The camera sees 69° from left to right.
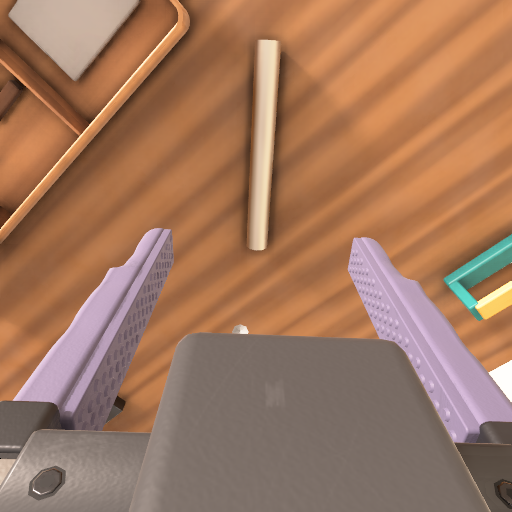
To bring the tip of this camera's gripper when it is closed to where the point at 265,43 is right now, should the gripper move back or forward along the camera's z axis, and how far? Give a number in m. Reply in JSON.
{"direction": "forward", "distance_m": 0.101}

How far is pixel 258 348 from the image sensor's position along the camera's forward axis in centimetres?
4.7

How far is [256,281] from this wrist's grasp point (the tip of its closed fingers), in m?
0.216

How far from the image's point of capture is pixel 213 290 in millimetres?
387

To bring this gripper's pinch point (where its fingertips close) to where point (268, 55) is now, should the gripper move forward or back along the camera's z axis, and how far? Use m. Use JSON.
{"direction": "forward", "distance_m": 0.104}

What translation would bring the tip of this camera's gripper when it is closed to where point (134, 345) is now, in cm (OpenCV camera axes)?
(-4.0, 3.0, -5.6)

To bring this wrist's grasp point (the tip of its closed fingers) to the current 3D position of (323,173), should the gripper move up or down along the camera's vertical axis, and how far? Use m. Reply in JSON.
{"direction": "up", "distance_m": 0.071}

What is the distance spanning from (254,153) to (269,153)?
0.012m

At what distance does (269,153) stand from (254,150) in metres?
0.013

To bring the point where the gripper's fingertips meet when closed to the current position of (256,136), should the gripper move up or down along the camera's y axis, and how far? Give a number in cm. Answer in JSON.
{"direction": "up", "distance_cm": 9.4}

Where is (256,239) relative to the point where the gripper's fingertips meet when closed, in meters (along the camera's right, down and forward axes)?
(-0.002, -0.012, 0.171)

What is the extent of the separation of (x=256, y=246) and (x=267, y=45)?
0.533 ft

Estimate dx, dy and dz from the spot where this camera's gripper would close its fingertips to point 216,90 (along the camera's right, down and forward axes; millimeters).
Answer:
(-35, -132, 132)

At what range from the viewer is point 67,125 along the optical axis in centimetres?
31.0

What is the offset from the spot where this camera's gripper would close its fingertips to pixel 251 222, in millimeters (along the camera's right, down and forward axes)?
(-7, -28, 165)

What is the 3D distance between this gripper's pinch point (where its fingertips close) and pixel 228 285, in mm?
221

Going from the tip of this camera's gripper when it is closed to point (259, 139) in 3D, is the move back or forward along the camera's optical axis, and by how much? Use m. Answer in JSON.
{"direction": "forward", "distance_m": 0.131}

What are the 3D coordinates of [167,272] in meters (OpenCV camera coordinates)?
(-0.037, 0.007, 0.155)

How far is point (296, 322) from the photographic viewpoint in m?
0.406

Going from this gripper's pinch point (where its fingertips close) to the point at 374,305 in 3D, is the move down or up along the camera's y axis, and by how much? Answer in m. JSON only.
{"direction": "down", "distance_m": 0.021}
